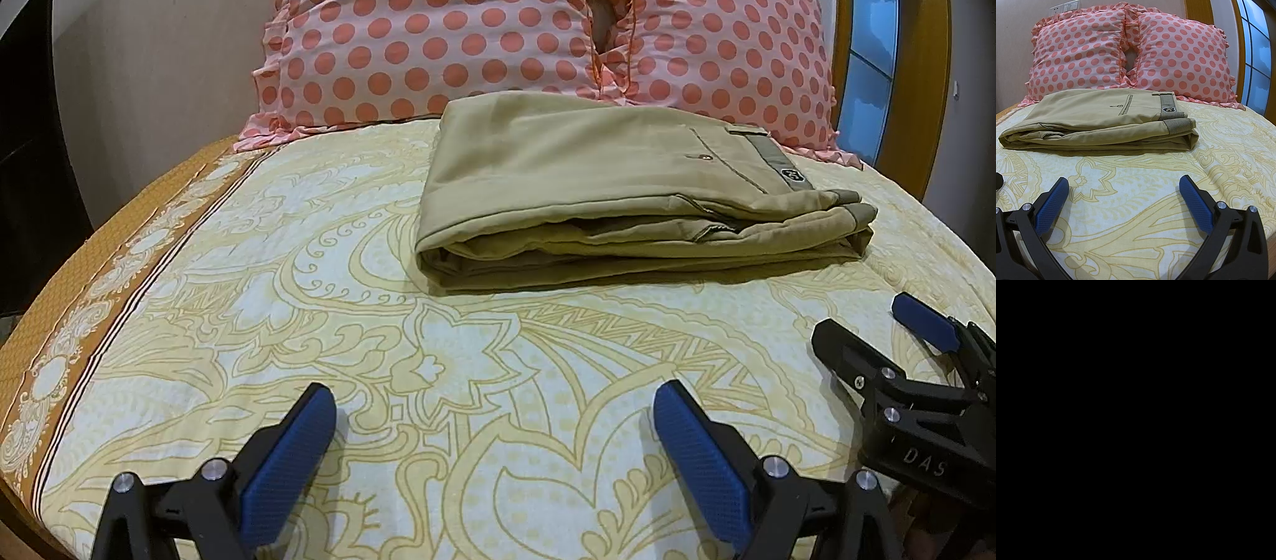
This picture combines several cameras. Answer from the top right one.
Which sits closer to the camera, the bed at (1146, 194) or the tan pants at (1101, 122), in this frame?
bed
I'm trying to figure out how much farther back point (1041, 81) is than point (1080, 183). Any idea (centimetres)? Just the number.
27.9
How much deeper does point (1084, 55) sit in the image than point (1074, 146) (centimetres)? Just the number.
24.2
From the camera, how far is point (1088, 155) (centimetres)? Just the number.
15.1
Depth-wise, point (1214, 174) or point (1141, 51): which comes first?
point (1214, 174)
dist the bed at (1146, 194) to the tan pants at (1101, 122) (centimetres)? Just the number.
9.4
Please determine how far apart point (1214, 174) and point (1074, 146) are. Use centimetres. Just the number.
16.2
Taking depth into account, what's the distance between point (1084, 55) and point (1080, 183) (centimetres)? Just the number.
46.5
